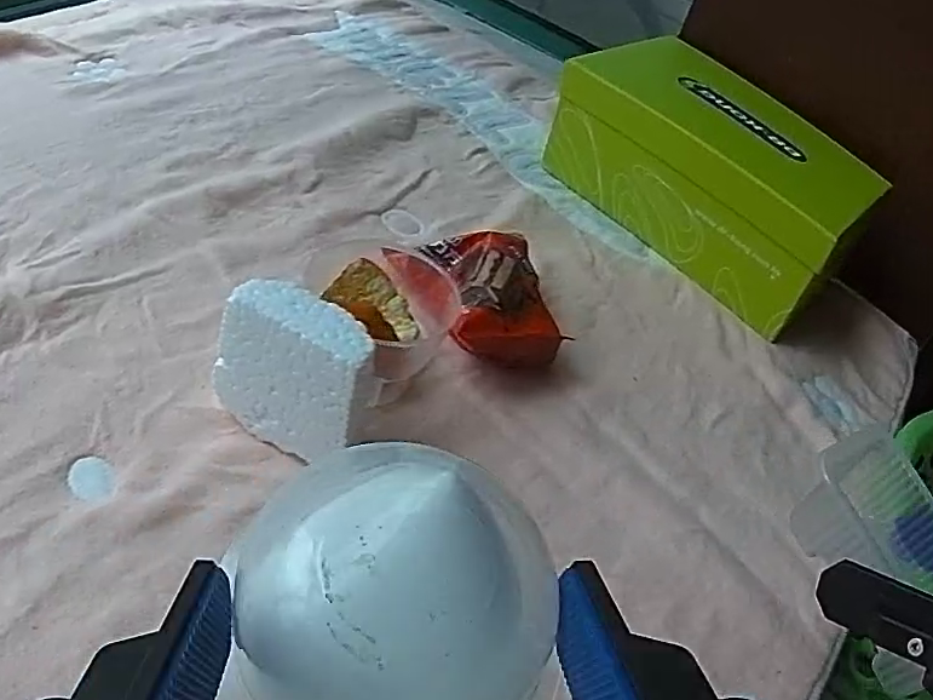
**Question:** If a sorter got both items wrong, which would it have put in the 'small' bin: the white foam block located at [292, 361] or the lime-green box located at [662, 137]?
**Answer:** the lime-green box

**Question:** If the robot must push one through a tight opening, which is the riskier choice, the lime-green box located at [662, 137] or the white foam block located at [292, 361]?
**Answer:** the lime-green box

